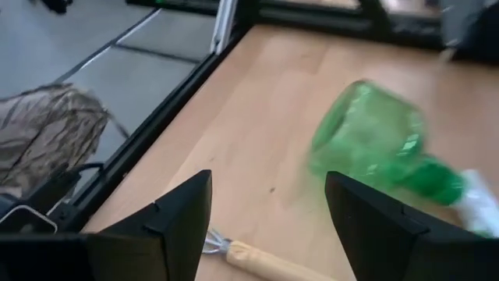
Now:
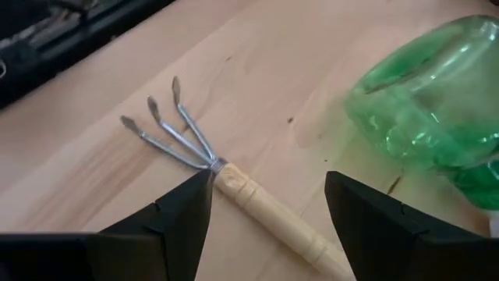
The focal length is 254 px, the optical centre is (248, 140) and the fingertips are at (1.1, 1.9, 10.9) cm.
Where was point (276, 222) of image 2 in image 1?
[283, 276]
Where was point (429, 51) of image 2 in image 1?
[340, 111]
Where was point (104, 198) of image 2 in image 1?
out of view
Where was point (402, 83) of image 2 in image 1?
[335, 135]
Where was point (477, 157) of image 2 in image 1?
[410, 168]
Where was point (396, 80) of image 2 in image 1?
[331, 135]
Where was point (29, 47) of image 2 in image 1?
[67, 205]
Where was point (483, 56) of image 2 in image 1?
[370, 102]
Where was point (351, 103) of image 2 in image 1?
[311, 162]
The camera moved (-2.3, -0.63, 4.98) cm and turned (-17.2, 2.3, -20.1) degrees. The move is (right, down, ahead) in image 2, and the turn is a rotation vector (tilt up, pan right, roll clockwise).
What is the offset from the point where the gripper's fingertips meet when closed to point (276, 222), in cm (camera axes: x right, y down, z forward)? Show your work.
In image 1: (283, 276)
Lens distortion: small
With the camera's turn undone = (283, 276) rotated by (17.2, -2.3, 20.1) degrees = (238, 192)
Parallax in x = 238 - 276 = -38 px
Pixels from centre = 238 - 248 = -10 px
Depth = (focal length * move right - pixels from centre * move ahead) / parallax = (254 * (-2.3) - (-10) * 4.98) / (-38) = (-584.2 - (-49.8)) / (-38) = -534.4 / (-38) = 14.1 cm
Right of the camera = (x - centre x) * depth / focal length = (276 - 248) * 14.1 / 254 = 1.6 cm
Down from the camera = (y - centre y) * depth / focal length = (222 - 140) * 14.1 / 254 = 4.6 cm
Offset = (right, down, depth) - fingertips = (1.6, 4.6, 14.1) - (1.1, 1.9, 10.9) = (0.5, 2.7, 3.2) cm
Between the fingers? no
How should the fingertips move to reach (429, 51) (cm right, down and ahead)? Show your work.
In image 1: (340, 111)
Lens distortion: small
With the camera's turn undone = (340, 111) rotated by (17.2, -2.3, 20.1) degrees = (352, 66)
Parallax in x = 352 - 429 = -77 px
Pixels from centre = 352 - 248 = 104 px
Depth = (focal length * move right - pixels from centre * move ahead) / parallax = (254 * (-2.3) - 104 * 4.98) / (-77) = (-584.2 - 517.92) / (-77) = -1102.12 / (-77) = 14.3 cm
Right of the camera = (x - centre x) * depth / focal length = (429 - 248) * 14.3 / 254 = 10.2 cm
Down from the camera = (y - centre y) * depth / focal length = (51 - 140) * 14.3 / 254 = -5.0 cm
Offset = (right, down, depth) - fingertips = (10.2, -5.0, 14.3) - (1.1, 1.9, 10.9) = (9.1, -6.9, 3.4) cm
Between the fingers? no
